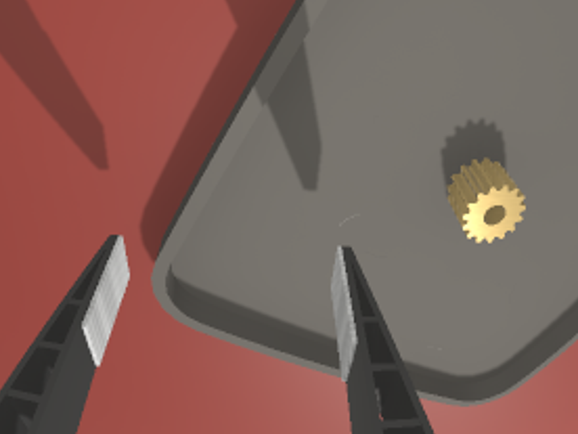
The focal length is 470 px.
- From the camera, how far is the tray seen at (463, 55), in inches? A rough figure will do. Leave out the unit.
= 5
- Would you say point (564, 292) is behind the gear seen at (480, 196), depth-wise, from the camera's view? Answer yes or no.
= yes
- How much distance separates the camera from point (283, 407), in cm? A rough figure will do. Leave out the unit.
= 25
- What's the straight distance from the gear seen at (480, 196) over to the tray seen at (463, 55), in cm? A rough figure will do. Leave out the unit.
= 4
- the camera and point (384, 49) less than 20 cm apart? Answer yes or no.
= yes
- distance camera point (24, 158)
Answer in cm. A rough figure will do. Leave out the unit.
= 15
